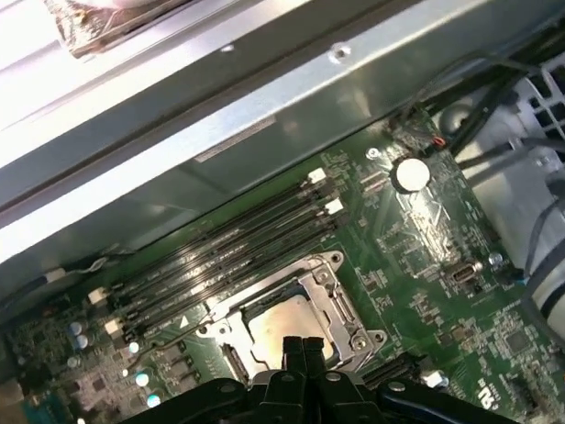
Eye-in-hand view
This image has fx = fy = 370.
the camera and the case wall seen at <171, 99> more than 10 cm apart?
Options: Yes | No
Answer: No
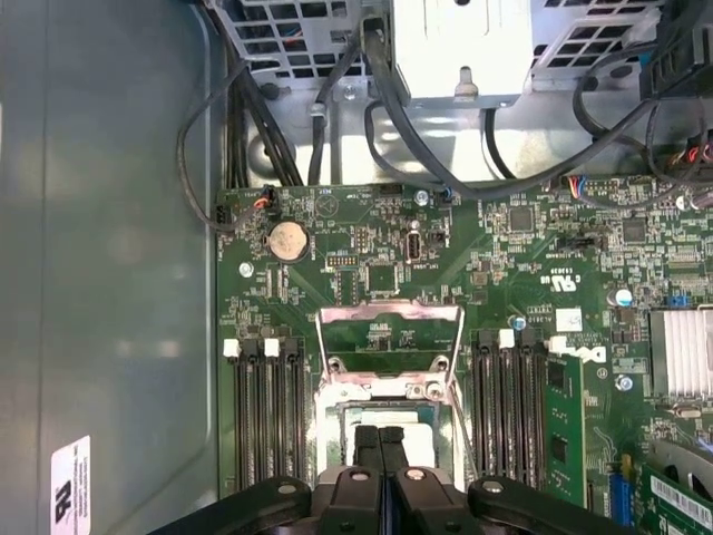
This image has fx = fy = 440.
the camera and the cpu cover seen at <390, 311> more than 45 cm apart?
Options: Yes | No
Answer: No
